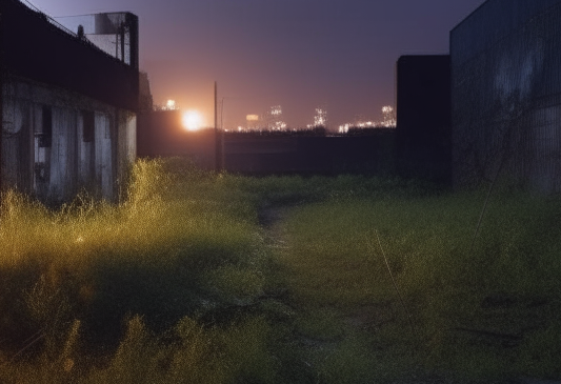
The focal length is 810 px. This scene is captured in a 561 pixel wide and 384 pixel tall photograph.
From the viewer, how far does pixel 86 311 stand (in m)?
7.09

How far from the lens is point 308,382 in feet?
18.0

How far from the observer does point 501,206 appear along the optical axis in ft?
57.7

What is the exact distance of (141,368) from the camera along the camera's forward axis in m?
5.39

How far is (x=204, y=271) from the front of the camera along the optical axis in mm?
9923

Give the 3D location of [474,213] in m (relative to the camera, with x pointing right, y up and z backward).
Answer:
(3.97, -0.44, -16.78)

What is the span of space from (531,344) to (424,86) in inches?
1099

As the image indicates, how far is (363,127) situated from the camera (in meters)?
52.2

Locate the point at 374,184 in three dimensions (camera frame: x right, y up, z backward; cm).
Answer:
(362, 28, -3159)

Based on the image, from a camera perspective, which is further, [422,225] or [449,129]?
[449,129]

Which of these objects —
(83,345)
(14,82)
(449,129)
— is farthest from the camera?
(449,129)

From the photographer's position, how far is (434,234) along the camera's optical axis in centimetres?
1298

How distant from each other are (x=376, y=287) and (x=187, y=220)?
18.1 feet

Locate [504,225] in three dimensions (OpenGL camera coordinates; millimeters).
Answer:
(3732, -566, -13655)

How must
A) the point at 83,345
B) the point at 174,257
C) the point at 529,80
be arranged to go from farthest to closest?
the point at 529,80, the point at 174,257, the point at 83,345

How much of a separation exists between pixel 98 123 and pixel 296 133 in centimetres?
2738

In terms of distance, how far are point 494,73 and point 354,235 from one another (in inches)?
388

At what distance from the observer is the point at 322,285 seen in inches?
402

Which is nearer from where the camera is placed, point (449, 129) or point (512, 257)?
point (512, 257)

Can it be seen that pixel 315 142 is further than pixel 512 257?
Yes

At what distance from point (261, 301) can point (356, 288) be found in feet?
4.55

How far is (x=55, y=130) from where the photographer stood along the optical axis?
17321mm

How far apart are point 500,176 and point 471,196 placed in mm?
1121
